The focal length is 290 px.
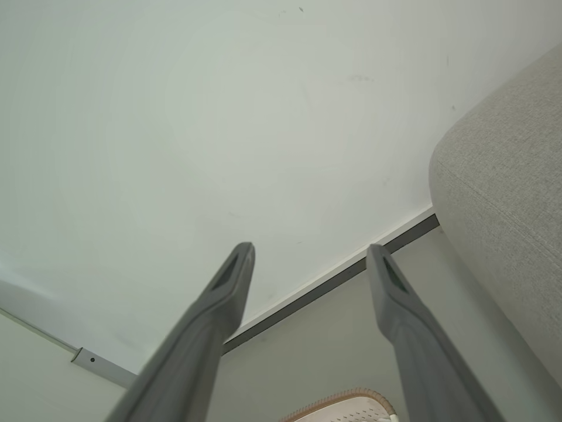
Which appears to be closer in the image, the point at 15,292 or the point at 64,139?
the point at 64,139

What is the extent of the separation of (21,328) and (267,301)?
2.202 feet

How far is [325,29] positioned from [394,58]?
146 millimetres

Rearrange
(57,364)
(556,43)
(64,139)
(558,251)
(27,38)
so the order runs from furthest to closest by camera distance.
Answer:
(57,364), (64,139), (27,38), (556,43), (558,251)

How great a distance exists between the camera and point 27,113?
660mm

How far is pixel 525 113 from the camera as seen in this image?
0.28 meters

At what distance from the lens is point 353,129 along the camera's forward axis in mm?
633

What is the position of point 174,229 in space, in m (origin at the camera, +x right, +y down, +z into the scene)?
(-0.278, 0.049, 0.780)

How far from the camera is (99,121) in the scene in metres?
0.66

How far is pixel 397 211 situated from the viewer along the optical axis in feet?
2.37

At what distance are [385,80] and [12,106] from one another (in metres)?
0.79

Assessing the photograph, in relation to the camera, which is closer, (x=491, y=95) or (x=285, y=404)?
(x=491, y=95)

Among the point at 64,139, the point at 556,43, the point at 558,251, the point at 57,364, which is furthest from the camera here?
the point at 57,364

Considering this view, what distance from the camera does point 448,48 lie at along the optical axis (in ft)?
1.79

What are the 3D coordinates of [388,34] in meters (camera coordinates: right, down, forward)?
(0.204, -0.337, 0.544)

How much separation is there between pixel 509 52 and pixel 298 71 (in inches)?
17.02

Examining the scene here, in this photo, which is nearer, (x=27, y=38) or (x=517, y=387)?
(x=517, y=387)

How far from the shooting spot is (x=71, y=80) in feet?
2.05

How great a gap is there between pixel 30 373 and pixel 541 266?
108.1 cm

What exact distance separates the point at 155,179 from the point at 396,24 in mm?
611

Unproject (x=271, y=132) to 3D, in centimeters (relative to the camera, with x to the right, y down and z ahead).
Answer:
(-2.0, -17.1, 64.9)

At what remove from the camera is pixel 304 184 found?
70.0 cm

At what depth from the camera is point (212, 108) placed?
63.3 centimetres
